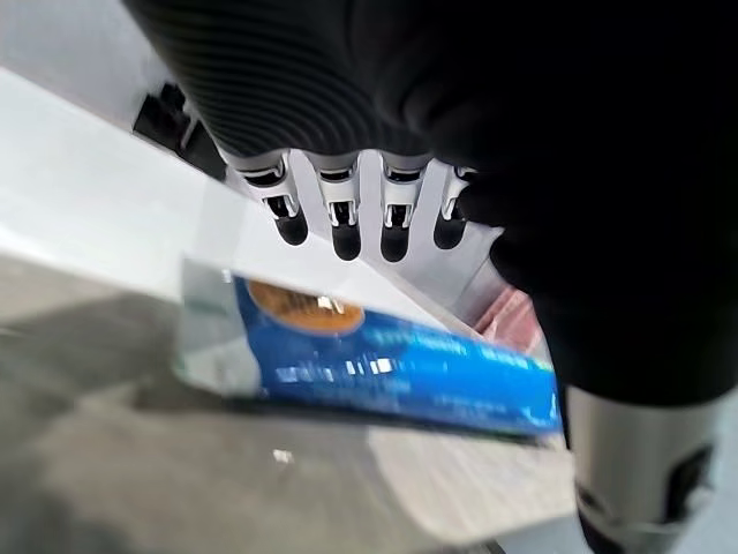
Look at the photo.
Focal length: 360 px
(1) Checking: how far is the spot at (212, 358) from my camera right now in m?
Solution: 0.144 m.
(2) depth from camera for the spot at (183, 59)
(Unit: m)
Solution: 0.061 m.
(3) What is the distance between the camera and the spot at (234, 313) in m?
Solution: 0.148 m.
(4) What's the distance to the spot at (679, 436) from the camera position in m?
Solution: 0.062 m.
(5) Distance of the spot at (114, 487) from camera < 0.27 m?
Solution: Yes.
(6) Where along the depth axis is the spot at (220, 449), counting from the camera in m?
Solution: 0.154 m.
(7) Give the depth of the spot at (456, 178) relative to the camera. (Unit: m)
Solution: 0.129 m.
